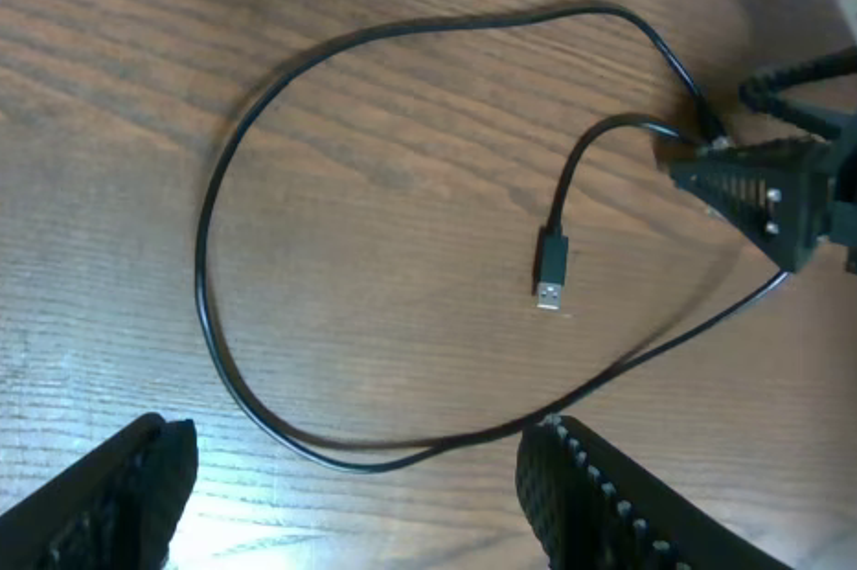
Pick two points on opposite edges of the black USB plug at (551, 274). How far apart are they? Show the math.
Physical span ≈ 4.4 cm
Edge pixels: (551, 230), (551, 309)
Apparent span = 309 − 230 = 79 px
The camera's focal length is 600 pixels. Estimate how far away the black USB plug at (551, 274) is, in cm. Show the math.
Depth = focal length × physical span / apparent span = 600 × 4.4 / 79 = 33.4 cm
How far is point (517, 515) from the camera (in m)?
0.34
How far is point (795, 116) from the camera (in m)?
0.33
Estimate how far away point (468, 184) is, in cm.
31.3
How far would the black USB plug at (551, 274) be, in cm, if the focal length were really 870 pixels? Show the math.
Depth = focal length × physical span / apparent span = 870 × 4.4 / 79 = 48.5 cm
